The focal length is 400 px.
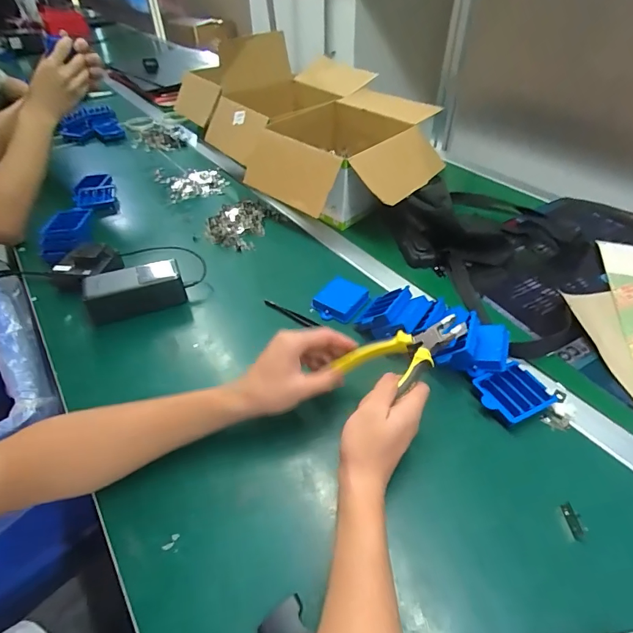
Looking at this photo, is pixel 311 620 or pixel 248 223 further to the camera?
pixel 248 223

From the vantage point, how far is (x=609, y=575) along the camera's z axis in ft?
1.127

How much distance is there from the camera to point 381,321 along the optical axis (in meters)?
0.511

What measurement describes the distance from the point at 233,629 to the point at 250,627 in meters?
0.014

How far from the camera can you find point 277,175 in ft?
2.650

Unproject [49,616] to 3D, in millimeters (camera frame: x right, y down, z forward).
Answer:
(-309, 347, 463)

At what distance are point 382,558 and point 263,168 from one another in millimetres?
720

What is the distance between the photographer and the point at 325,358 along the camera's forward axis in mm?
446

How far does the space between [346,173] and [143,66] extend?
3.796ft

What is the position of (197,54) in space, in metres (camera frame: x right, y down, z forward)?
(-0.448, -0.981, 1.497)

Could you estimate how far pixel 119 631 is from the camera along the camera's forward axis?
47.9 centimetres

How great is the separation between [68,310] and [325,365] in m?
0.382

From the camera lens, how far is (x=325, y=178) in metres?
0.757

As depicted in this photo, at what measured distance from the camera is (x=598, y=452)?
415 mm

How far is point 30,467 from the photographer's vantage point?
358 mm

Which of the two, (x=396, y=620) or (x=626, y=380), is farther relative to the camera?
(x=626, y=380)

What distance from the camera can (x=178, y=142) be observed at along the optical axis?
1.007m

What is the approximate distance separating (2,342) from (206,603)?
41.2 cm

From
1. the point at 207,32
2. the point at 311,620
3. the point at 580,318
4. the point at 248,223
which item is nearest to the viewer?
the point at 311,620

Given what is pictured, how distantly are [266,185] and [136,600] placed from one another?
2.397 ft

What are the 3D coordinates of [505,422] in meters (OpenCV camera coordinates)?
(0.205, 0.115, 0.434)

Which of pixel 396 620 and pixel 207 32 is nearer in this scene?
pixel 396 620

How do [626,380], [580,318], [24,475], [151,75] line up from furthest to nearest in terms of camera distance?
[151,75], [580,318], [626,380], [24,475]
